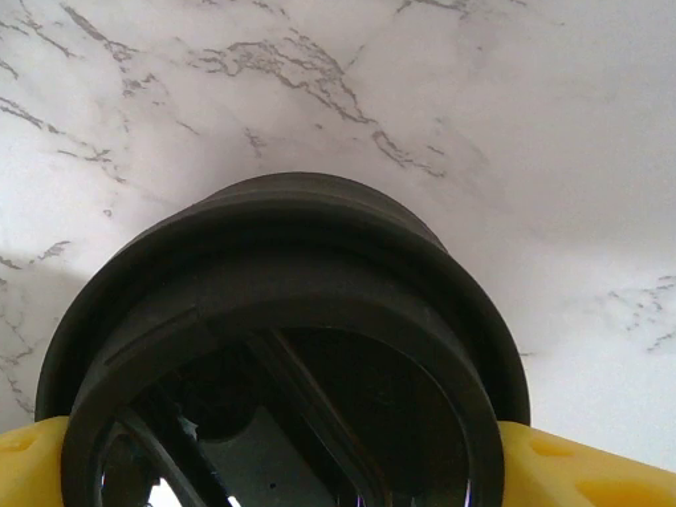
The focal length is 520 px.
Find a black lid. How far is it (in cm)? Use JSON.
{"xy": [285, 361], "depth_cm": 7.6}
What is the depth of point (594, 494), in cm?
7.0
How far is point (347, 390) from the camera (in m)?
0.080
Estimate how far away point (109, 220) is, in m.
0.141
